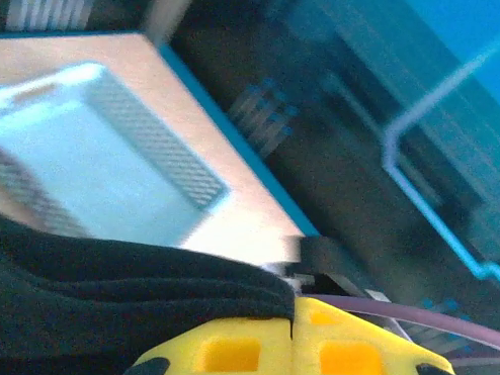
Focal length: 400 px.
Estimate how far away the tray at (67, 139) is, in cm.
57.0
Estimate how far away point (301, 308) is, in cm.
8.2
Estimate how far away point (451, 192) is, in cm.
65.1
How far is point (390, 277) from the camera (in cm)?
76.5
